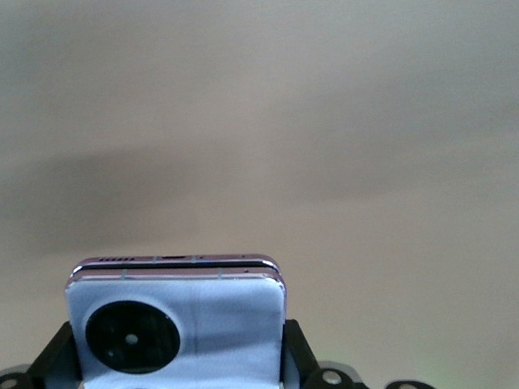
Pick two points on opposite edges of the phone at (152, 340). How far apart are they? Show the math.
Actual span ~ 7.3 cm
Edge pixels: (75, 340), (281, 340)
Span in pixels = 281 - 75 = 206 px
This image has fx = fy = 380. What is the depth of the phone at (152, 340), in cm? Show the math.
Distance = focal length * actual span / span in pixels = 380 * 7.3 / 206 = 13.5 cm
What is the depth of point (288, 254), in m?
0.364
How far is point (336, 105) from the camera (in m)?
0.287
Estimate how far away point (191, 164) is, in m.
0.307
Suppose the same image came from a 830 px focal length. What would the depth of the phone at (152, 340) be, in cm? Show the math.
Distance = focal length * actual span / span in pixels = 830 * 7.3 / 206 = 29.4 cm
